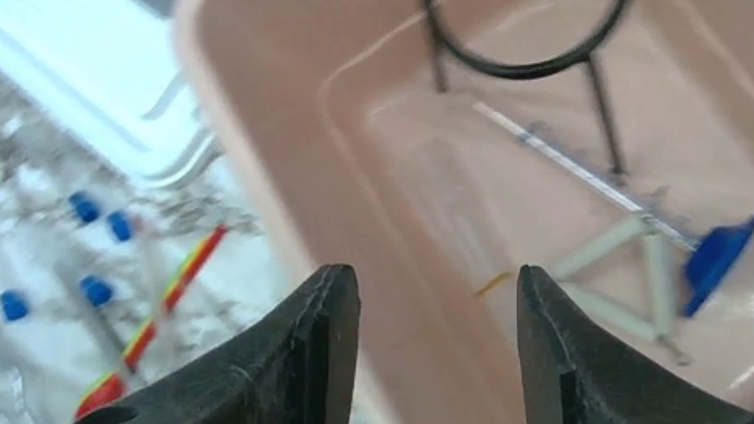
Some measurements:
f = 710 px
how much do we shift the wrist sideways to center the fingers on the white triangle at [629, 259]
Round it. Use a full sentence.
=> Measured left/right from the fingertips, the white triangle at [629, 259] sits 4 inches to the right.
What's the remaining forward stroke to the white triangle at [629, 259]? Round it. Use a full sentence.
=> The remaining forward travel before the fingers are even with the white triangle at [629, 259] is 5 inches.
